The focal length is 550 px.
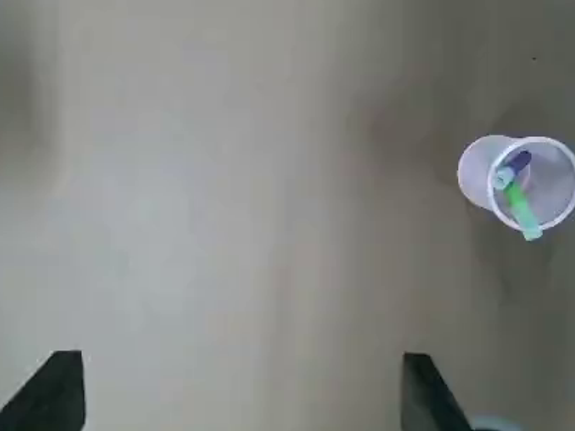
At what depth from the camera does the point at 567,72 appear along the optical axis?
59.1 cm

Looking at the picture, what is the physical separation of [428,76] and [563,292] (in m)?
0.298

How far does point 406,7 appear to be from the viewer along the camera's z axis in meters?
0.570

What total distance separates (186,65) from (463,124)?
30.8 centimetres

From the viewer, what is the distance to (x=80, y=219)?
0.603 metres

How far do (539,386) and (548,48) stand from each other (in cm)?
39.3

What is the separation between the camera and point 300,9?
56.5 centimetres

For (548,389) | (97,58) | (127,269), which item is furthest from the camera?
(548,389)

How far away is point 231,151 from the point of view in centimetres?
59.4

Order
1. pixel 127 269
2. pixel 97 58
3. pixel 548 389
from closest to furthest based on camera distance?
pixel 97 58, pixel 127 269, pixel 548 389

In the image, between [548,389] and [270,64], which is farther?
[548,389]

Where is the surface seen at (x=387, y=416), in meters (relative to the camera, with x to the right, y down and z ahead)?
(0.119, 0.238, 0.667)

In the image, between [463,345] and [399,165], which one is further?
[463,345]

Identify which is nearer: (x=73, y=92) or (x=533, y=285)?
(x=73, y=92)

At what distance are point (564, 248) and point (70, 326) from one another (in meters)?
0.574

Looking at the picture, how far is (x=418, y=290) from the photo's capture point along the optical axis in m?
0.636

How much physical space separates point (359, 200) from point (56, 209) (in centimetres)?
33.6

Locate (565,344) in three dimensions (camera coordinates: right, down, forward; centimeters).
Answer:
(32.8, 15.1, 65.8)

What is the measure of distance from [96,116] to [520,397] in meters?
0.591

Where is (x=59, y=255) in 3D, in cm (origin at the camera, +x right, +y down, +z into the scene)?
(-25.7, 4.5, 61.1)

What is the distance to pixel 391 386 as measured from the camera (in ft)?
2.162

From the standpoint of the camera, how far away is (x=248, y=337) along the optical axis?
0.639m

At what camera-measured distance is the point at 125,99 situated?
57.8cm
